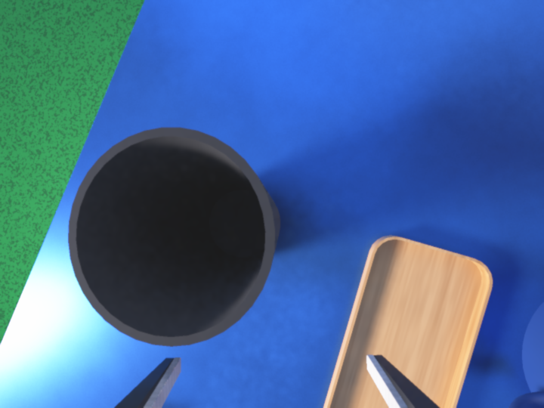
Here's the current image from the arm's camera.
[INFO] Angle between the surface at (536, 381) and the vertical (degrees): 2
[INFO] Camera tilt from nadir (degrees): 8
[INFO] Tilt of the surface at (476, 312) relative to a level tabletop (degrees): 88
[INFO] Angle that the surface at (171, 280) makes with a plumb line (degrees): 6
